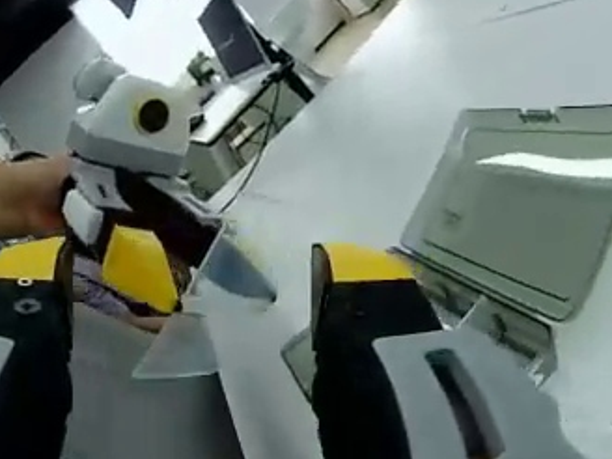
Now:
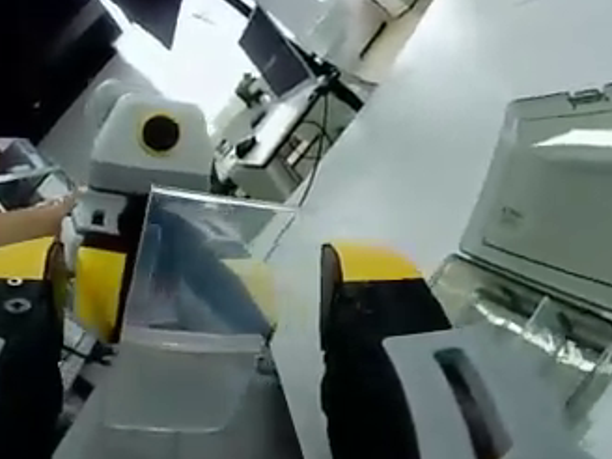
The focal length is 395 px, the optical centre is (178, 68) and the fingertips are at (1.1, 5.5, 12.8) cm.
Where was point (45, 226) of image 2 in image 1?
[4, 187]
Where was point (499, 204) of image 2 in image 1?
[441, 206]
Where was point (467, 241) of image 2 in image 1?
[408, 237]
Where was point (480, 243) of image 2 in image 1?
[420, 240]
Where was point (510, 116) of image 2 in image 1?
[460, 125]
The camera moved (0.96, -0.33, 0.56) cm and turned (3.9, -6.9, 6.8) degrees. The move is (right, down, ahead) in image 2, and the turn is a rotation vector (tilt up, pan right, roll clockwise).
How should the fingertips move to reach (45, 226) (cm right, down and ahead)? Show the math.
Match in image 1: (4, 187)
Lens distortion: too large to triangulate
Estimated depth ≈ 30.6 cm
Right of the camera ≈ -11.4 cm
Down from the camera ≈ 13.6 cm
From the fingertips = (right, down, depth) - fingertips = (-11.4, 13.6, 30.6) - (1.1, 5.5, 12.8) = (-12.5, 8.1, 17.8) cm
Would the fingertips close on that exact spot? no
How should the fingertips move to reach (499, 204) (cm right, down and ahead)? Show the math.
Match in image 1: (441, 206)
Lens distortion: too large to triangulate
Estimated depth ≈ 19.5 cm
Right of the camera ≈ 22.4 cm
Down from the camera ≈ 9.5 cm
From the fingertips = (right, down, depth) - fingertips = (22.4, 9.5, 19.5) - (1.1, 5.5, 12.8) = (21.3, 4.0, 6.7) cm
Would the fingertips close on that exact spot? no
